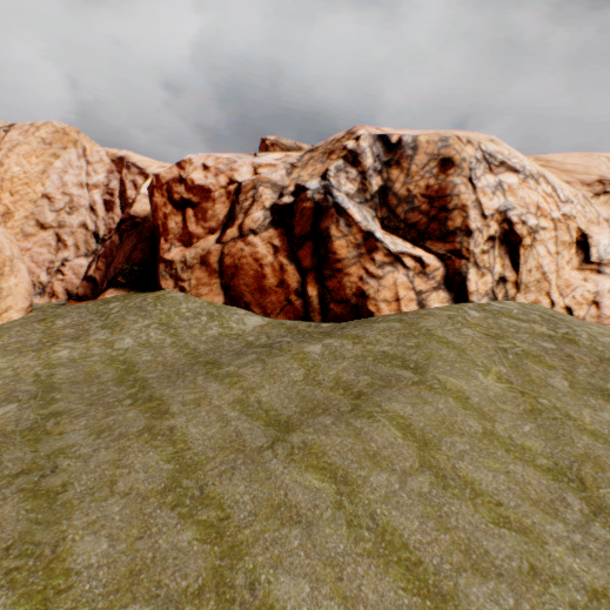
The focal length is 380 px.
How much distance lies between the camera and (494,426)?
12.5m

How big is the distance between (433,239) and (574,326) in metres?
9.11

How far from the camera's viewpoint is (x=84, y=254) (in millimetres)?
52499

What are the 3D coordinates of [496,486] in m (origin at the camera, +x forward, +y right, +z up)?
(10.00, 5.12, -4.85)

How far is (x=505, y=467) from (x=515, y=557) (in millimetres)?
3106

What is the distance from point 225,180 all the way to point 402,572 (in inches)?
1091

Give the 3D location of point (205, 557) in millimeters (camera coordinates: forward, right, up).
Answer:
(7409, -2021, -5102)

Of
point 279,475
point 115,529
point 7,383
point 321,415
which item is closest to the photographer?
point 115,529

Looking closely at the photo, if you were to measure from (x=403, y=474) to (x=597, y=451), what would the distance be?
22.2 ft

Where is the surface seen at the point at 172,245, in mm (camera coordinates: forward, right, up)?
(29706, -10515, 4714)

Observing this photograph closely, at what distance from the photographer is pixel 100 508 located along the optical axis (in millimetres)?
8586

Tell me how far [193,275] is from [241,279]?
3.84 meters

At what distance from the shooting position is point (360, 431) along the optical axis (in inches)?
451

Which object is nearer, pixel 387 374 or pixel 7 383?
pixel 387 374

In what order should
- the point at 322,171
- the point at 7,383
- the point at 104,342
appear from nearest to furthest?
the point at 7,383, the point at 104,342, the point at 322,171

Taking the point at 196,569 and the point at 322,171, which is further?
the point at 322,171

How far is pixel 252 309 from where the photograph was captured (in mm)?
26027

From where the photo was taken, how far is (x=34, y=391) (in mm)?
15532

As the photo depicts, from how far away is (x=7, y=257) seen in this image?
88.8ft

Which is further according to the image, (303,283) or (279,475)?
(303,283)

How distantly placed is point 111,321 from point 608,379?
1051 inches

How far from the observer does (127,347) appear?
20683 mm

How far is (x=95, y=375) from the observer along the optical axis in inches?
677
